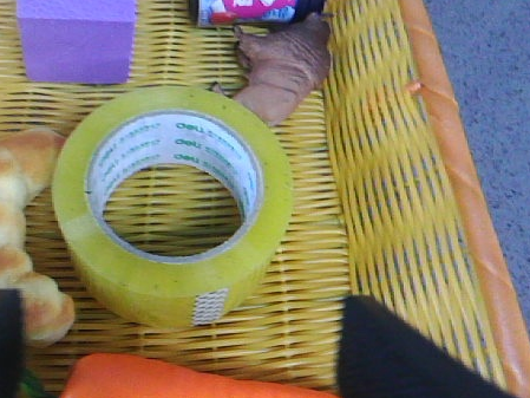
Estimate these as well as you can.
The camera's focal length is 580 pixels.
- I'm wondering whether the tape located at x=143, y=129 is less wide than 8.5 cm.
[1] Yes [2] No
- [2]
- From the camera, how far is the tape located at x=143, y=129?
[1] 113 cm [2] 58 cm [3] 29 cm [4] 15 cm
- [3]
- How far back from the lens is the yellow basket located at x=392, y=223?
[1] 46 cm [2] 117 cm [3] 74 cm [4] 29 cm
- [4]
